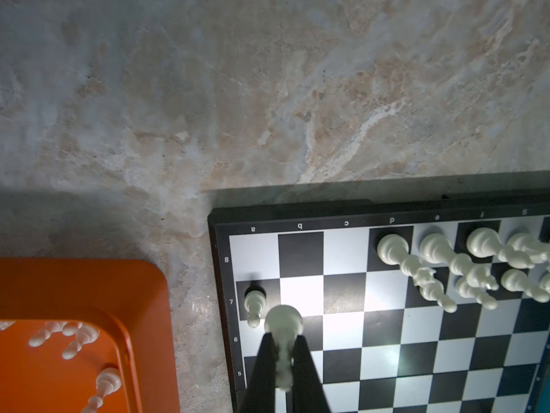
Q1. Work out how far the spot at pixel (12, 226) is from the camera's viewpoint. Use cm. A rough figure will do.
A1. 17 centimetres.

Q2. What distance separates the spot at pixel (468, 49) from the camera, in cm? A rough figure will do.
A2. 15 centimetres.

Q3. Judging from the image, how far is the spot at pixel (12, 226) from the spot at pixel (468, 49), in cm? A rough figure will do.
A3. 33 centimetres.

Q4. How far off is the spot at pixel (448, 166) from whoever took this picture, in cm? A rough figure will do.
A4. 17 centimetres.

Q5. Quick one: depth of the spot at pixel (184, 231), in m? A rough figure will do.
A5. 0.17 metres.

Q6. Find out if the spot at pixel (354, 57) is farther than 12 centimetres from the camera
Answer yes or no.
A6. Yes.

